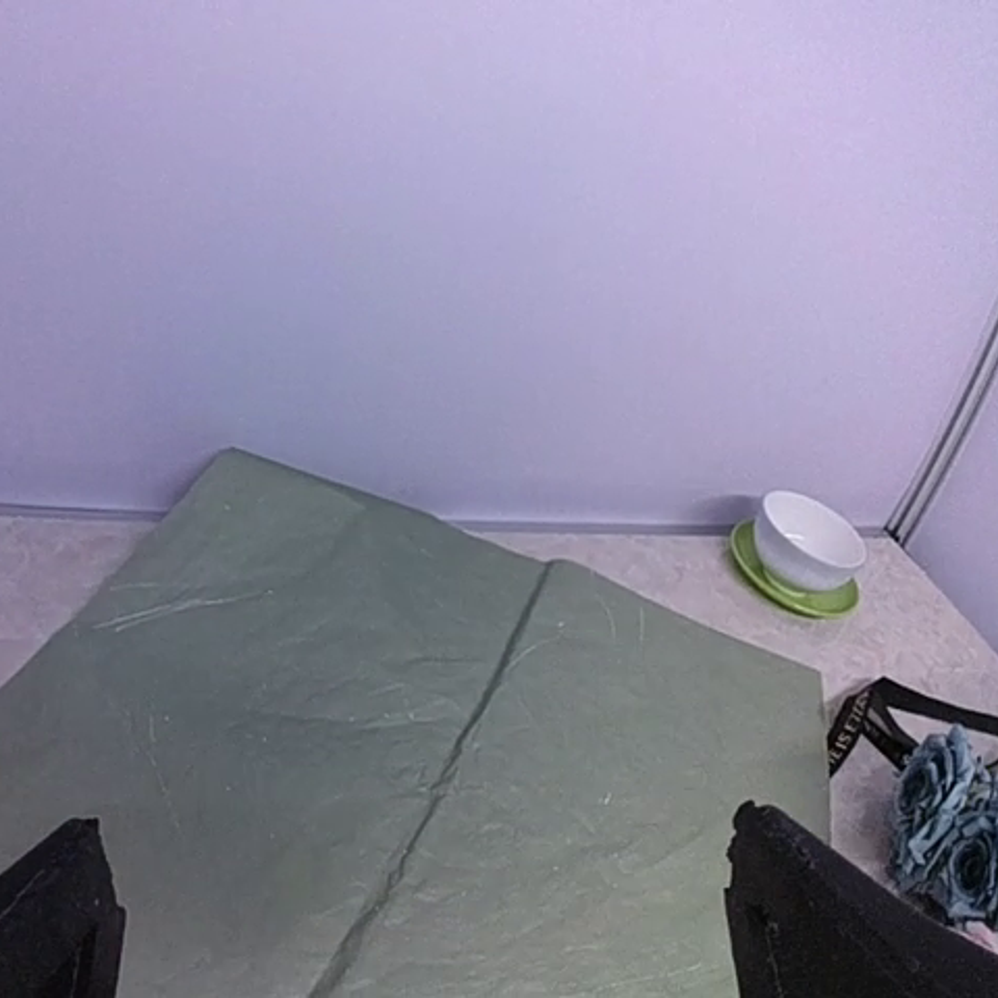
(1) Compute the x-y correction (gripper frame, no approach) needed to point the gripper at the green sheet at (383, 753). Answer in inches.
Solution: Move 0.6 inches left and 9.2 inches down.
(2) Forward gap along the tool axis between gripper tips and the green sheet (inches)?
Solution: 9.8 inches ahead.
